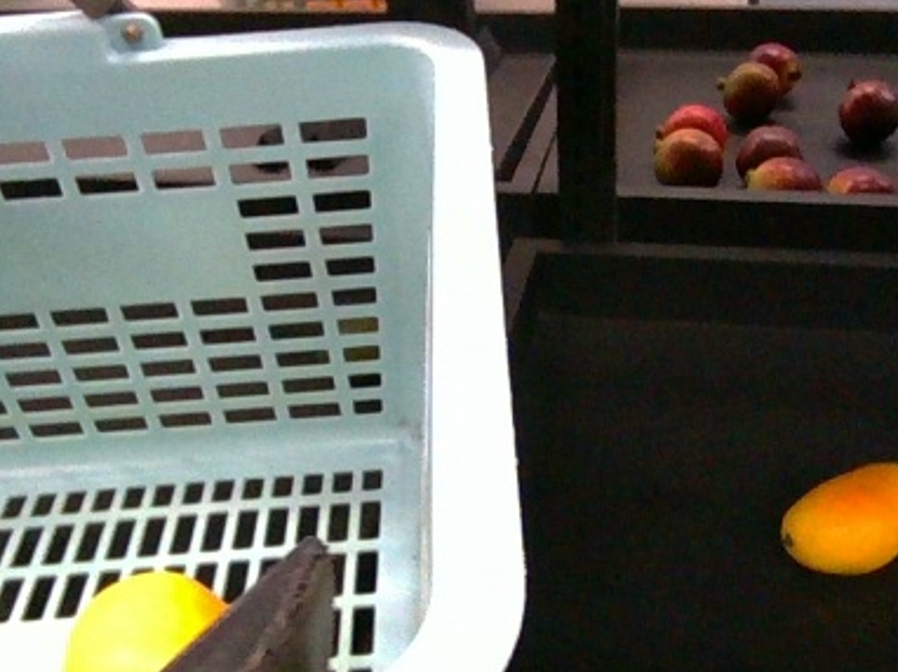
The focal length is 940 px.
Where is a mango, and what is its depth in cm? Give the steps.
Position in the image: (866, 515)
Endpoints: (844, 472), (889, 562)
Size in pixels = √((889 − 844)² + (562 − 472)²) = 101 px
Physical size ≈ 6.2 cm
Depth = focal length × physical size / size in pixels = 940 × 6.2 / 101 = 57.7 cm
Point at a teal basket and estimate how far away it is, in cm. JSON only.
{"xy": [146, 299], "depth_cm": 38.4}
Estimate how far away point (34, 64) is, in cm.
32.8
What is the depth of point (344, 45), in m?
0.332
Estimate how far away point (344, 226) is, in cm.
39.1
